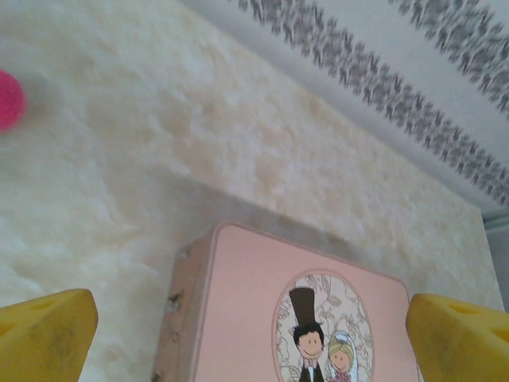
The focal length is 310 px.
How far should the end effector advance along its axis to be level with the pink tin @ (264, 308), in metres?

0.108 m

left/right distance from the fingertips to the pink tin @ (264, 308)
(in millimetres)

10 mm right

